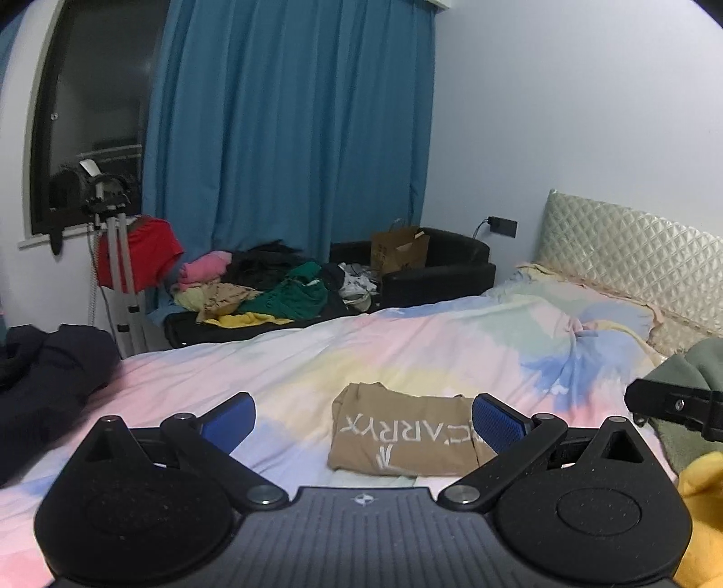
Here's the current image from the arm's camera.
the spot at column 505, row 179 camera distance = 161 centimeters
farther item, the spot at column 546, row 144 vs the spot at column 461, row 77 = The spot at column 461, row 77
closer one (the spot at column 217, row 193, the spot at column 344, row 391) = The spot at column 344, row 391
